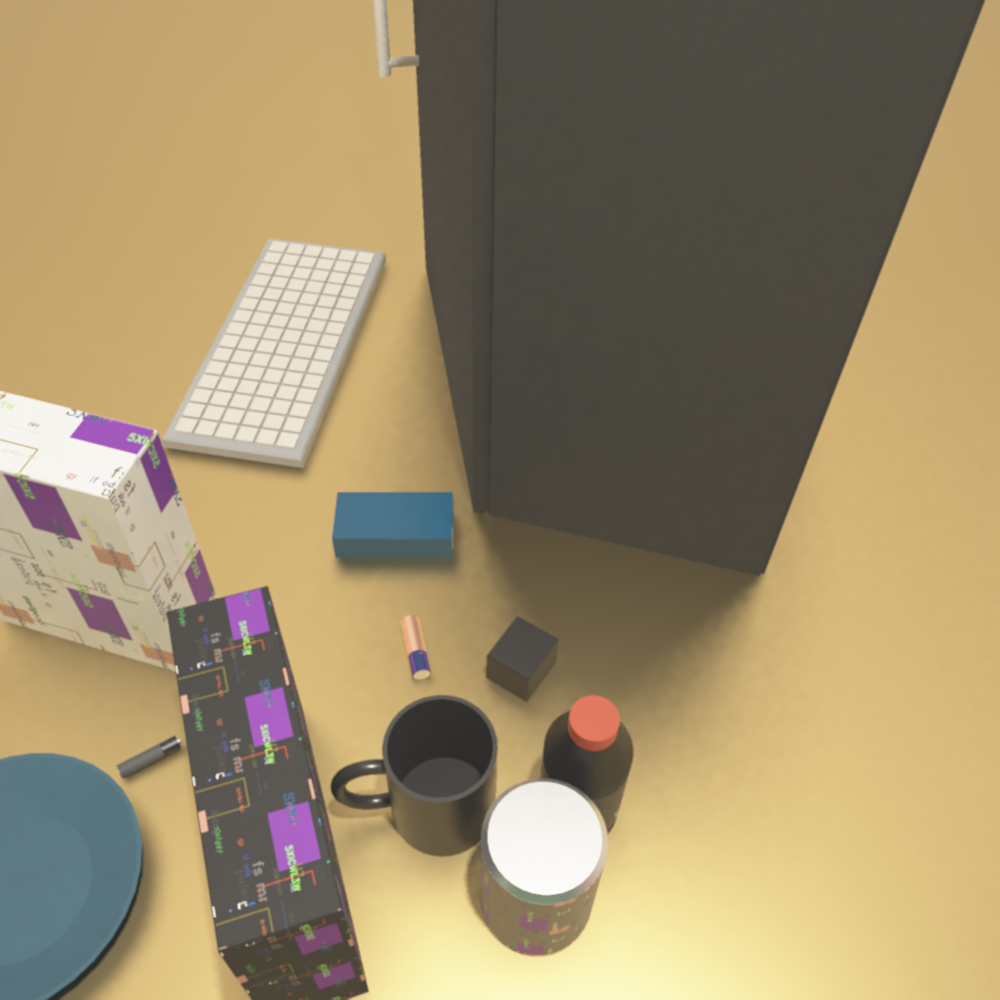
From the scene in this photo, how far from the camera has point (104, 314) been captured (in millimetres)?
1027

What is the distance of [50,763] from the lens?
0.699m

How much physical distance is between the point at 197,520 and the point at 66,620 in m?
0.144

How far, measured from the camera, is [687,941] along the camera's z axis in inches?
25.70

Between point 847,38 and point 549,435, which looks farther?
point 549,435

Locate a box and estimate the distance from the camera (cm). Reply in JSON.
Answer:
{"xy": [93, 531], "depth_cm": 64.0}

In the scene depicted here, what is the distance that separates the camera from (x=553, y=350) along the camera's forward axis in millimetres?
708

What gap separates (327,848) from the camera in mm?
525

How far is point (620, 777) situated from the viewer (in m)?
0.622

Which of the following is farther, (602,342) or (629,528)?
(629,528)

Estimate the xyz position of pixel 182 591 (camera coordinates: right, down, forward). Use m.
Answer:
(-0.229, 0.066, 0.727)

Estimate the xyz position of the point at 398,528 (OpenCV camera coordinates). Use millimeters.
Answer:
(-83, 23, 828)

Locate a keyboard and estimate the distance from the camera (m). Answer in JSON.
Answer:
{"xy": [278, 355], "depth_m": 0.972}

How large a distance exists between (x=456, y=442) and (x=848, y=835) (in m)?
0.460

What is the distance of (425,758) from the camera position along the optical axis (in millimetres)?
719

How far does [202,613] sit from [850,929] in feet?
1.522

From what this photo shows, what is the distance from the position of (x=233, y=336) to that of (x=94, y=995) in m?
0.589

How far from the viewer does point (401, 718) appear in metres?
0.652

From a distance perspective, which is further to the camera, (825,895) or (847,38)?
(825,895)
